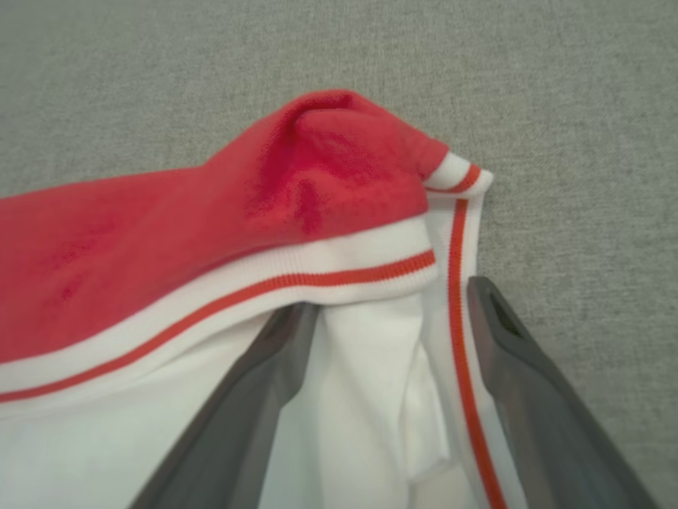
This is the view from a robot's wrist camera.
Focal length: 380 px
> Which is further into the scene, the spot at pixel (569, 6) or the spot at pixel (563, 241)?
spot at pixel (569, 6)
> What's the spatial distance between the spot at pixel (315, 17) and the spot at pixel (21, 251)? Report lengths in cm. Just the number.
14.3
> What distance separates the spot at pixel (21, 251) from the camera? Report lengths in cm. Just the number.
14.2
